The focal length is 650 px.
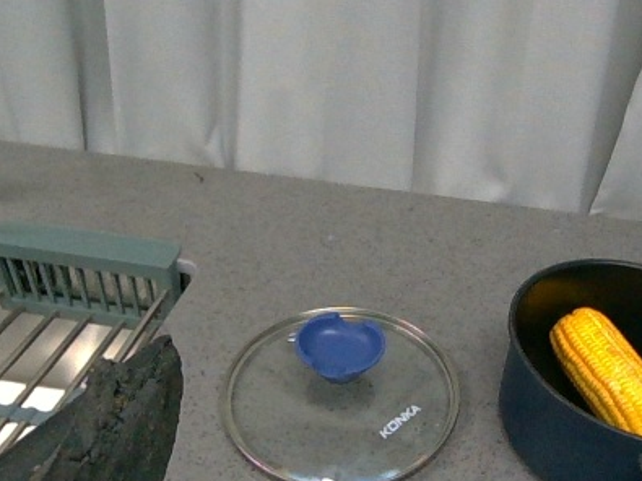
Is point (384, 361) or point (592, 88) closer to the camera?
point (384, 361)

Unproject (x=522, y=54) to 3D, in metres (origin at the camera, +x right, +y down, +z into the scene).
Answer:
(0.196, -0.181, 0.615)

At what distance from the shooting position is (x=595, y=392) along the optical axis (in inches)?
15.85

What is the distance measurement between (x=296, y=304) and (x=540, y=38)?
335 mm

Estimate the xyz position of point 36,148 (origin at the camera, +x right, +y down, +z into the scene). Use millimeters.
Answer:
(-336, -109, 806)

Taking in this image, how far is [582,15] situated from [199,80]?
15.71 inches

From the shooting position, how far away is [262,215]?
2.239 ft

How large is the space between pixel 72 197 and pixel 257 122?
212mm

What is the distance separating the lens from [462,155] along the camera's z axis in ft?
2.28

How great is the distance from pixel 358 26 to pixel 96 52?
306 millimetres

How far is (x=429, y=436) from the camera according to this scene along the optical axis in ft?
1.44

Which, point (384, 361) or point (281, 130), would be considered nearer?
point (384, 361)

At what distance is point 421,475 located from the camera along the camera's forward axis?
413 millimetres

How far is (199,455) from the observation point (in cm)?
43.2

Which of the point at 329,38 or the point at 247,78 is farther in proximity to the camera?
the point at 247,78

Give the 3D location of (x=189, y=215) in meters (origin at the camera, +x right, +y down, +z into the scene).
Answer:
(-0.134, -0.026, 0.684)

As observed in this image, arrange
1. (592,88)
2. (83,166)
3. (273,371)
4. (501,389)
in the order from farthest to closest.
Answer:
(83,166) > (592,88) > (273,371) > (501,389)

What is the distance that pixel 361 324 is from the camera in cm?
45.9

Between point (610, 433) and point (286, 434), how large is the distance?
0.21m

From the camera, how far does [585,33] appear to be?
57.7 cm

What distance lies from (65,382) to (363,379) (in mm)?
268

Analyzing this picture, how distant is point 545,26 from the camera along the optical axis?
23.06 inches

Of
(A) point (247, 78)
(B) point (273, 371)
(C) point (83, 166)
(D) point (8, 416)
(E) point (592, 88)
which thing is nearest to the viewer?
(B) point (273, 371)
